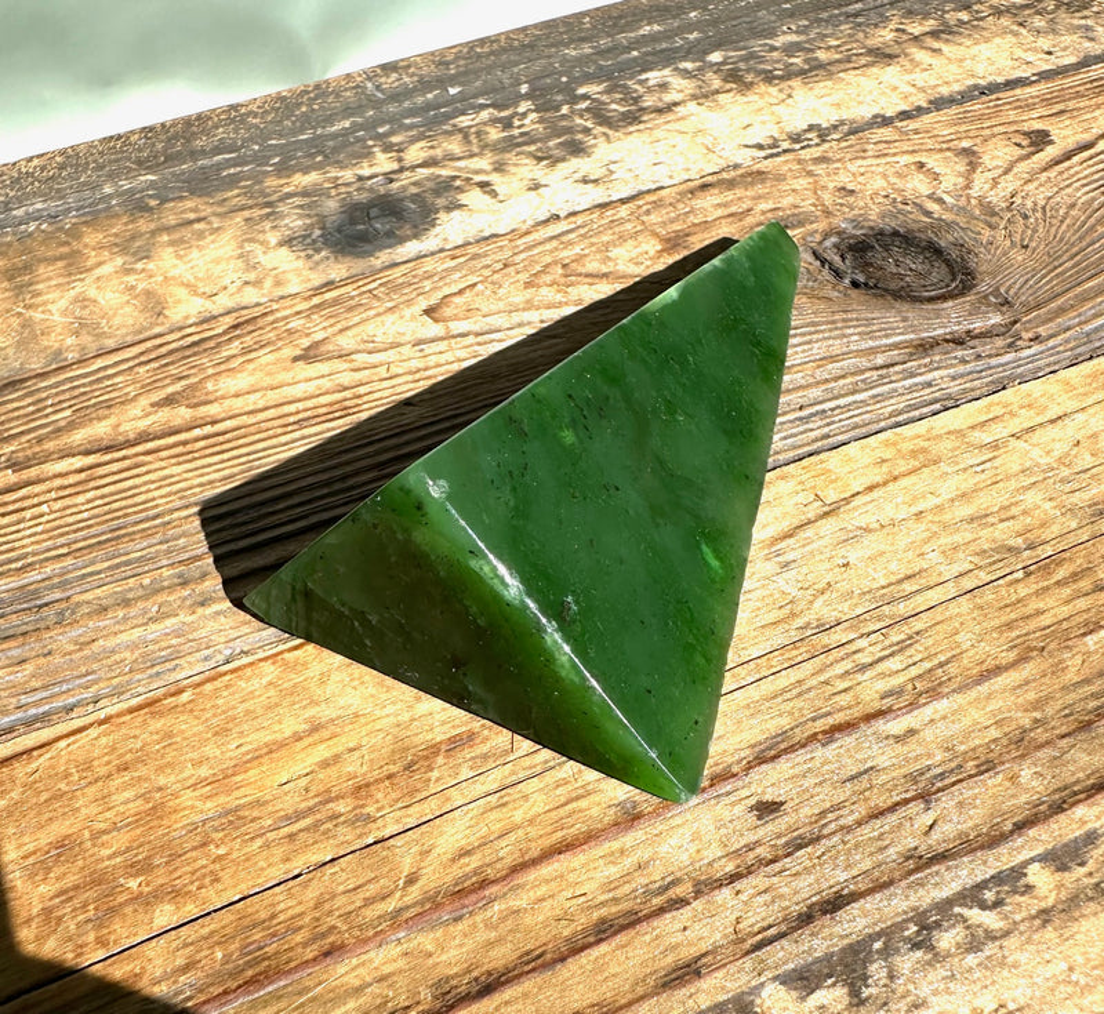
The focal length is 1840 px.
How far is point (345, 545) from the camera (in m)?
0.203
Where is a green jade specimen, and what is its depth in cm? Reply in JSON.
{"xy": [577, 534], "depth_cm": 20.5}
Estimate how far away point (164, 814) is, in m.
0.196
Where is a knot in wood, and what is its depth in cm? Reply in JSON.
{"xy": [897, 262], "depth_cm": 25.6}
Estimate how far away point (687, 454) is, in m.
0.222
